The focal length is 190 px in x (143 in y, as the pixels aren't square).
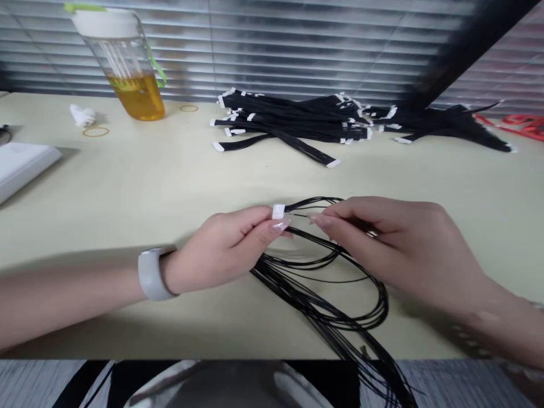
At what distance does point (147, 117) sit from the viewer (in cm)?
35.2

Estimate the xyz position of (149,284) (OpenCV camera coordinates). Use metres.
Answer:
(-0.091, 0.081, 0.127)

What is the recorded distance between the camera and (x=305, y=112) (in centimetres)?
39.4

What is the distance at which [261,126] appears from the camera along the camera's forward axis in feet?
1.190

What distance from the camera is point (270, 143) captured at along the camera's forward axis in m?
0.357

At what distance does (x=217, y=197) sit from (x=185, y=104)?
387mm

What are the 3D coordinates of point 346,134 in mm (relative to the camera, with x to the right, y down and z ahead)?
(146, -185, 399)

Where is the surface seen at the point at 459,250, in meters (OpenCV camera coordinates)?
(0.103, 0.035, 0.123)

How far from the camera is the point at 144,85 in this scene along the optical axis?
308 millimetres

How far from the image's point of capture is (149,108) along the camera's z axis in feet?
1.117

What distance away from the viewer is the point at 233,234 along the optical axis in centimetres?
14.0

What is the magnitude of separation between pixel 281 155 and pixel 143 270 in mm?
299

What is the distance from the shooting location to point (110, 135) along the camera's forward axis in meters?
0.307

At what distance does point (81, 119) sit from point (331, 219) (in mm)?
489

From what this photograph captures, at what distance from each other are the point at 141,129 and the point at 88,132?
0.096 meters

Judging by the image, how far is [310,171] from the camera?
321mm

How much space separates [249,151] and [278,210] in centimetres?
22.6
